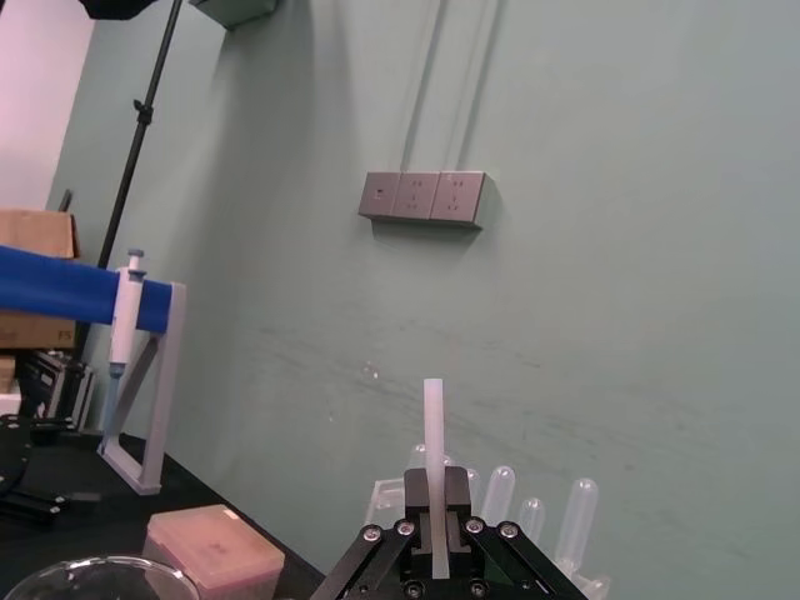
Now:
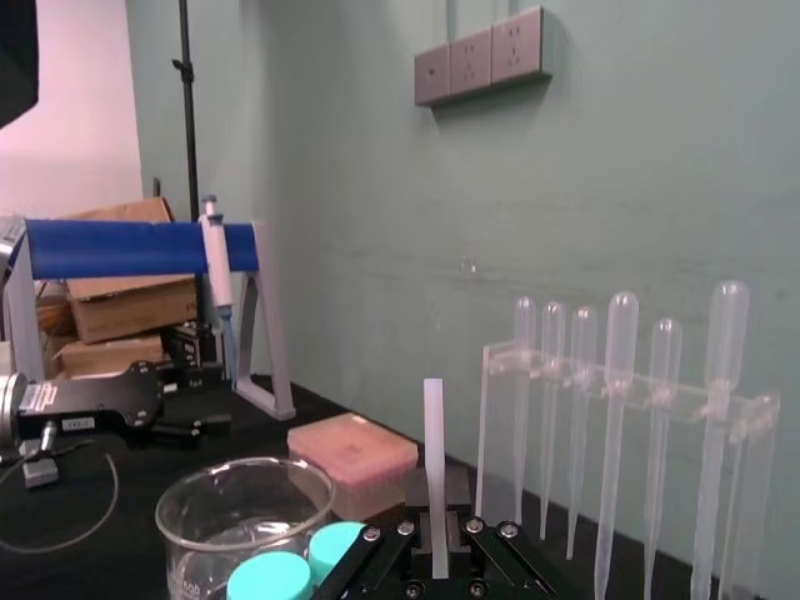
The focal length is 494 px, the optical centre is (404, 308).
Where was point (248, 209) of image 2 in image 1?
[163, 258]
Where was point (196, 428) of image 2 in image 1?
[58, 504]
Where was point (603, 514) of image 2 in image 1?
out of view
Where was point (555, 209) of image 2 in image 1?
[460, 342]
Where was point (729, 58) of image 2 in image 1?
[617, 263]
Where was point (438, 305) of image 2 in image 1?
[333, 402]
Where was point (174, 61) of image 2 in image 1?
[135, 101]
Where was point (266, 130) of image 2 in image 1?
[207, 186]
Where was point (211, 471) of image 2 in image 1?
[70, 566]
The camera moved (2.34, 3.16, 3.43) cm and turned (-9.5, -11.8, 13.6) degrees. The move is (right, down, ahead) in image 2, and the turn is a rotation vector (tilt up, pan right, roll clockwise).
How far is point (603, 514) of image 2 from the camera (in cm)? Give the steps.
Match in image 1: out of view, so can't triangulate
Estimated depth ≈ 27.7 cm
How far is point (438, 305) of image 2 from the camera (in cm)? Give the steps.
Match in image 1: (333, 402)
Lens distortion: small
Without the rotation = (333, 402) rotated by (9.5, 11.8, -13.6) degrees = (449, 321)
Parallax in y = 321 - 305 = 16 px
Pixels from centre = 321 - 308 = 13 px
Depth = (focal length · move down - pixels from centre · move ahead) / parallax = (494 · 3.16 - 13 · 3.43) / 16 = (1561.04 - 44.59) / 16 = 1516.45 / 16 = 94.8 cm
